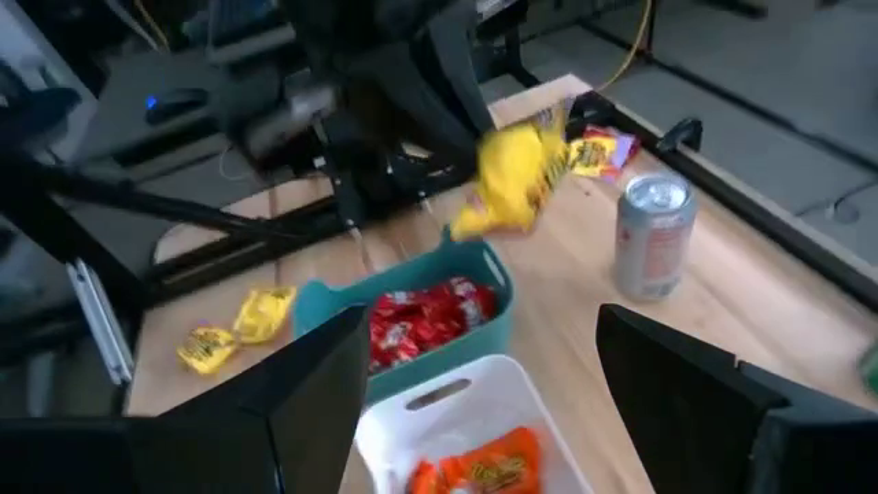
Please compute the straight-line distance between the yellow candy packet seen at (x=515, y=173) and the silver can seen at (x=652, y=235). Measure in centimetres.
25.4 centimetres

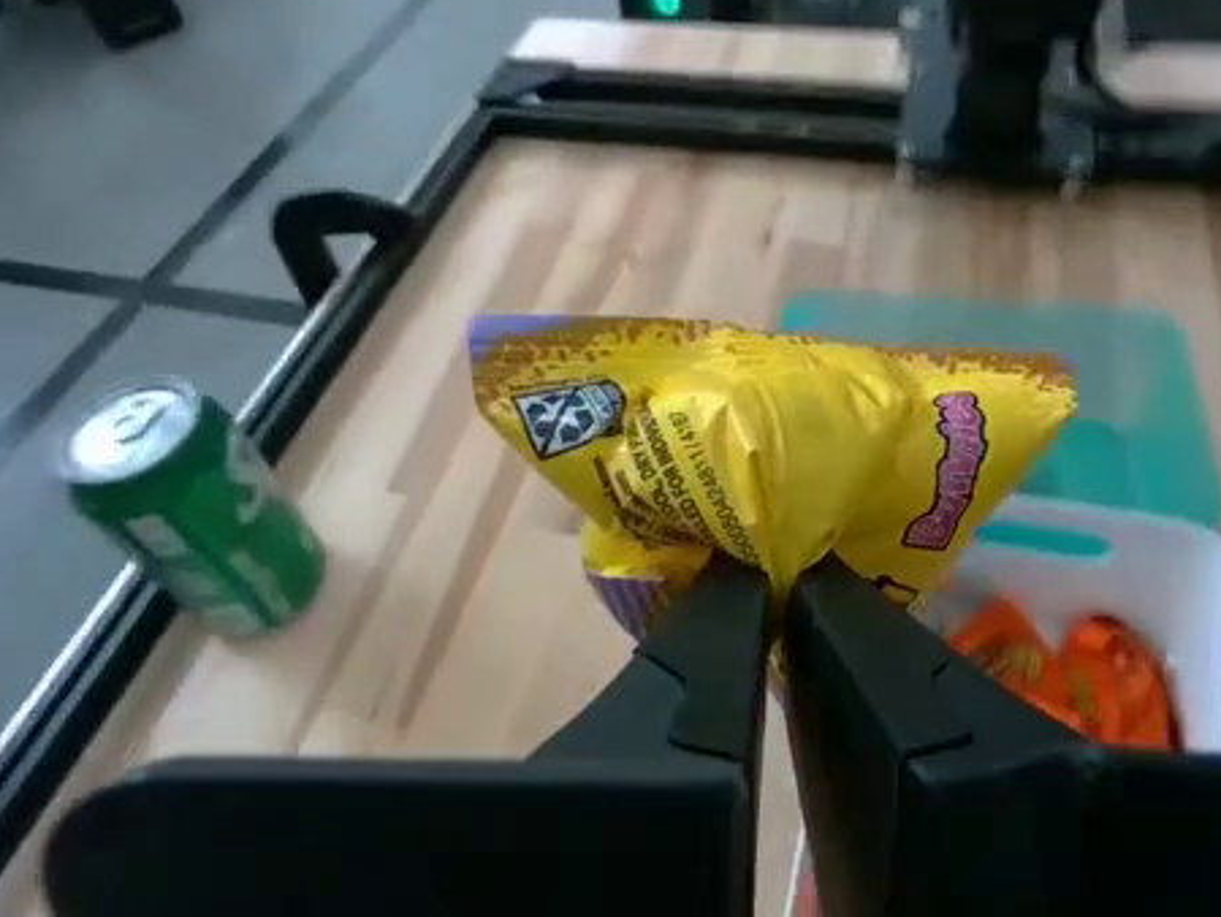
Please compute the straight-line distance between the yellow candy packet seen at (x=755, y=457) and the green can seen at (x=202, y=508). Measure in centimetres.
32.1 centimetres

